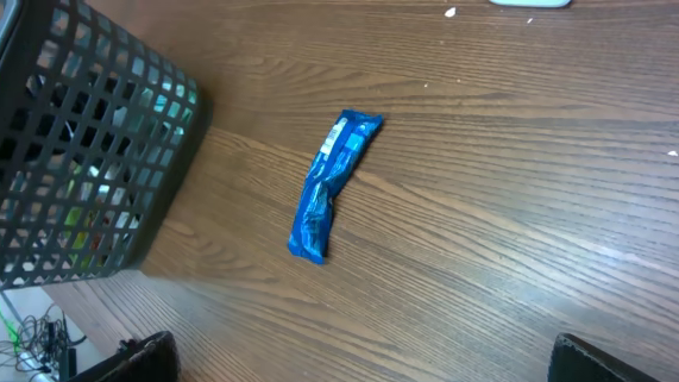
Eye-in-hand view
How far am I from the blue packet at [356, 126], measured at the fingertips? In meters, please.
0.377
